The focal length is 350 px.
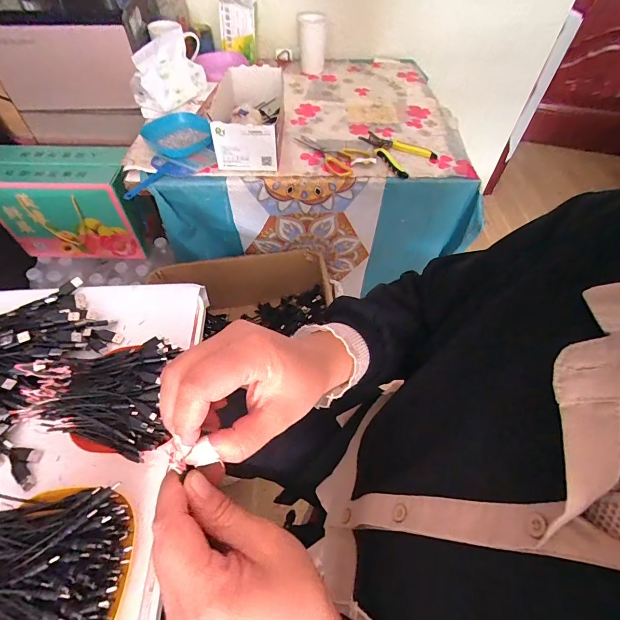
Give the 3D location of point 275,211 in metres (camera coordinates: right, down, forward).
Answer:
(-0.074, -0.212, 0.760)

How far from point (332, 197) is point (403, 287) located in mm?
423

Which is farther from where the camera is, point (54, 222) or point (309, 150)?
point (54, 222)

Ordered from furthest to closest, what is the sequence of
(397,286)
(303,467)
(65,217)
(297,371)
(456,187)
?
(65,217), (456,187), (303,467), (397,286), (297,371)

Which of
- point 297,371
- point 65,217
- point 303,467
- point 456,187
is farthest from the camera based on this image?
point 65,217

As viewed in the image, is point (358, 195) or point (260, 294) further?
point (260, 294)

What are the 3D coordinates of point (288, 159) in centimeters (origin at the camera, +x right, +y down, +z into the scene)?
(-4.5, -31.5, 73.8)

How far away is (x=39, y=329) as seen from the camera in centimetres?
47.6

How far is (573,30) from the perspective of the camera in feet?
3.694

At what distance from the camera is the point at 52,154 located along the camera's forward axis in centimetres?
85.6

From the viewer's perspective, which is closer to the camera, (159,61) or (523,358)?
(523,358)

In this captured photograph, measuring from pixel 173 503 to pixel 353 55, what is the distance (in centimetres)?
171.5

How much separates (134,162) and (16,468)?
56.5 cm

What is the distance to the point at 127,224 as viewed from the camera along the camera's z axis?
88.1 cm

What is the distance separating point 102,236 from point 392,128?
76.7 centimetres

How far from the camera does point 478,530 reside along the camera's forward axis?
0.702 feet

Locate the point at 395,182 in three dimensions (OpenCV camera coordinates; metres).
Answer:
(0.173, -0.257, 0.715)

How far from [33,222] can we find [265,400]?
966 mm

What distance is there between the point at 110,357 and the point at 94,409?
0.066m

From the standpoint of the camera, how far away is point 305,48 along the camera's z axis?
3.102 feet

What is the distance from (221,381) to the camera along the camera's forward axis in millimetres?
195

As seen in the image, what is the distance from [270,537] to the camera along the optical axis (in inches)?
7.99

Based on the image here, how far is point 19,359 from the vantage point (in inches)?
17.75
